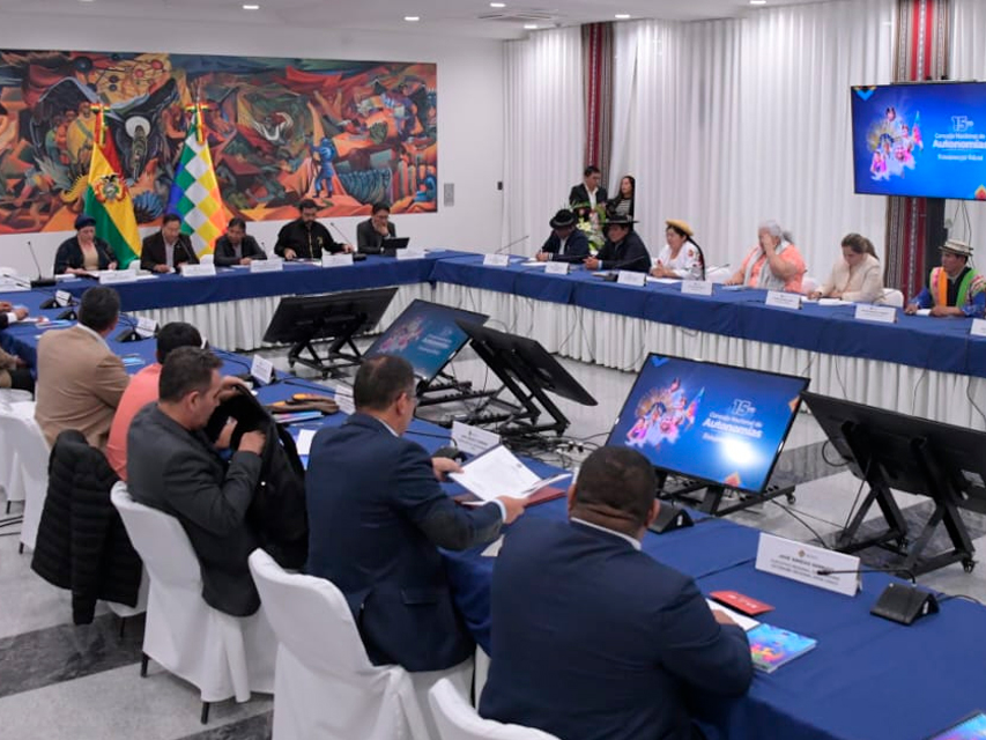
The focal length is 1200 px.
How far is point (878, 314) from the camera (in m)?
6.49
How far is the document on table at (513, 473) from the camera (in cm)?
354.9
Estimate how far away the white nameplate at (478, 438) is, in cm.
402.0
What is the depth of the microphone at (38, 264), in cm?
794.1
